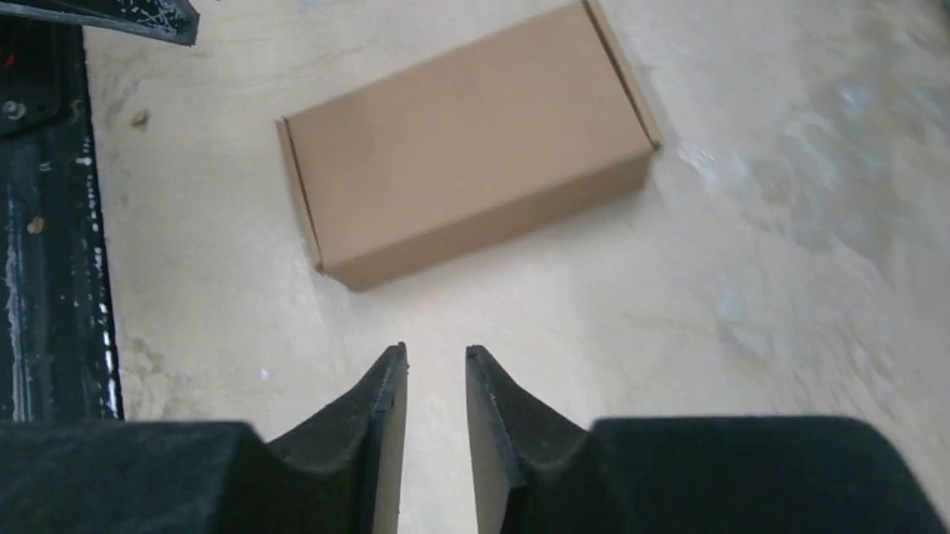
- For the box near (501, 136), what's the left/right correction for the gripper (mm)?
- 31 millimetres to the right.
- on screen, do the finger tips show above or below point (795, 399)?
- Above.
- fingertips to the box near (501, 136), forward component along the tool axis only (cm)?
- 14.1 centimetres.
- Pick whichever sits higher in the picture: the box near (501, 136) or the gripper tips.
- The box near (501, 136).
